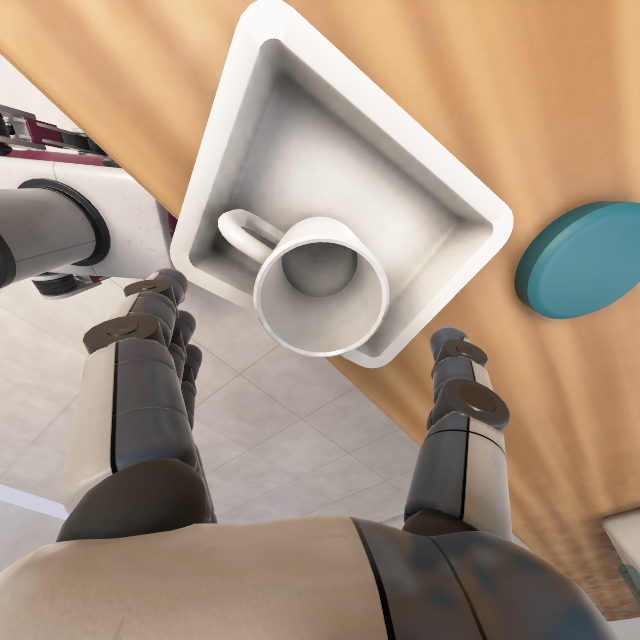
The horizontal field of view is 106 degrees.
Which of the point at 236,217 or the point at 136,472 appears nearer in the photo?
the point at 136,472

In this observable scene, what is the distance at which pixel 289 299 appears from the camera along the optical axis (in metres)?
0.201

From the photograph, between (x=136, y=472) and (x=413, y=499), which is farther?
(x=413, y=499)

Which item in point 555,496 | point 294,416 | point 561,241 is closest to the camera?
point 561,241

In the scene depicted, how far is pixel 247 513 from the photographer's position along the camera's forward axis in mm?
2568

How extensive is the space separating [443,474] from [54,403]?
8.376ft

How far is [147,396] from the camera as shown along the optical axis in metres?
0.049

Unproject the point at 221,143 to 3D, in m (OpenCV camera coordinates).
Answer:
(-0.057, -0.102, 0.137)

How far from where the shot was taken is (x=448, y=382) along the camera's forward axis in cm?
9.1

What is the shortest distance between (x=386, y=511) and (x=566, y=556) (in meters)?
2.447

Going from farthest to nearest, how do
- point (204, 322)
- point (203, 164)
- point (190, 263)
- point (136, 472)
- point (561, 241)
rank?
point (204, 322) > point (561, 241) > point (190, 263) > point (203, 164) > point (136, 472)

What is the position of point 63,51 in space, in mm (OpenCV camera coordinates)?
(-164, -172, 152)

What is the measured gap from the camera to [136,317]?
74 mm

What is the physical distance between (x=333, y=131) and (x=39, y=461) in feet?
10.869

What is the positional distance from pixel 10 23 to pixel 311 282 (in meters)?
0.246

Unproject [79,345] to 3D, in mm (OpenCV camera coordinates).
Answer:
(-1446, 153, 1429)

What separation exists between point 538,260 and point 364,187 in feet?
0.543

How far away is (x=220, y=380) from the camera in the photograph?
158.9 cm

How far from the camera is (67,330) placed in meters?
1.375

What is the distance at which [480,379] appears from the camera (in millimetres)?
96

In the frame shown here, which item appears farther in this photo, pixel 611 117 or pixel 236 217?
pixel 611 117

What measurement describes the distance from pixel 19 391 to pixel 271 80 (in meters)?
2.561

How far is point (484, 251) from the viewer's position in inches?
6.73
